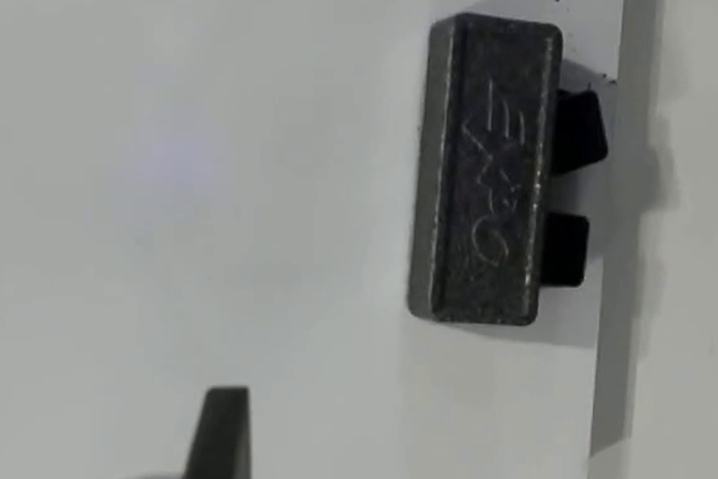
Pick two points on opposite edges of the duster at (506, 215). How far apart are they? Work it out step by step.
Actual size ≈ 12.6 cm
Edge pixels: (496, 325), (524, 20)
Size in pixels = sqrt((524 - 496)^2 + (325 - 20)^2) = 306 px
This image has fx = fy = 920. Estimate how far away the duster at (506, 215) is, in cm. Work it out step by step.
Depth = focal length * actual size / size in pixels = 920 * 12.6 / 306 = 37.9 cm
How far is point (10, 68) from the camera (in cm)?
32.7
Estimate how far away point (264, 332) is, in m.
0.380
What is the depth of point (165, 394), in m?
0.367
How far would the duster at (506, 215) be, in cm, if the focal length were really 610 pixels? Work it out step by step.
Depth = focal length * actual size / size in pixels = 610 * 12.6 / 306 = 25.1 cm
